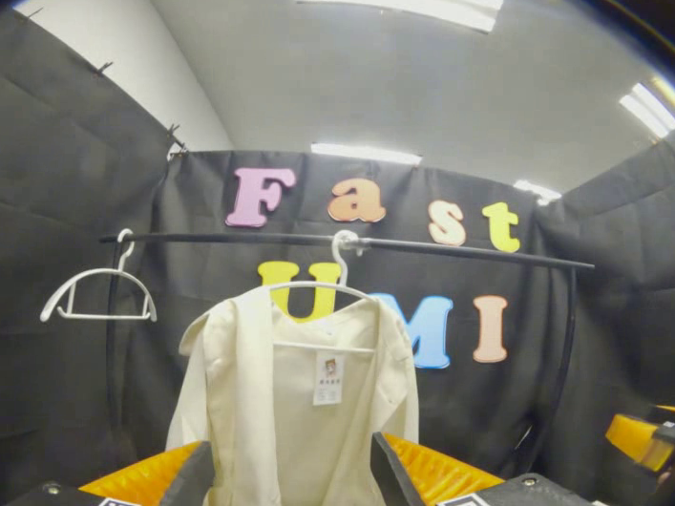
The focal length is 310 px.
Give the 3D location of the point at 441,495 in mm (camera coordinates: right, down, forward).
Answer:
(44, 94, 71)

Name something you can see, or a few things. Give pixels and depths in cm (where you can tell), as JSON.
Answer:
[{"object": "empty hanger", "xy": [98, 290]}, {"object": "shirt", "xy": [293, 420], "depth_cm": 40.3}, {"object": "rail", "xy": [348, 242], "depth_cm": 47.2}]

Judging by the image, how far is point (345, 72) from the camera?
203.0cm

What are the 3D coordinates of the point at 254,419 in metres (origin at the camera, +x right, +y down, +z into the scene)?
(-0.083, 0.200, 0.269)

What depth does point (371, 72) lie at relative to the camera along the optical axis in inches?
78.45

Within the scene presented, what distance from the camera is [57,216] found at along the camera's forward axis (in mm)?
672

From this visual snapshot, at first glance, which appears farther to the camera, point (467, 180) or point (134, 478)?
point (467, 180)

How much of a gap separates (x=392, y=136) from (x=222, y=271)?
226.9 centimetres

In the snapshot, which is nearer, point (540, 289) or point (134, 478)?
point (134, 478)

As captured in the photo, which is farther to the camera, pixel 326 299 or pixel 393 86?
pixel 393 86

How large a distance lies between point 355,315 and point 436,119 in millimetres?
2501

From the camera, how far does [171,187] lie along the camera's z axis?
131.1cm

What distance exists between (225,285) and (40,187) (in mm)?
828

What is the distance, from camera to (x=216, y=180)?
1.361m

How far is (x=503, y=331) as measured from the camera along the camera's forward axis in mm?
974

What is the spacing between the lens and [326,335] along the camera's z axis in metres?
0.473

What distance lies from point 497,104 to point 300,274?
7.442 ft

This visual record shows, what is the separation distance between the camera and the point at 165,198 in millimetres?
1278
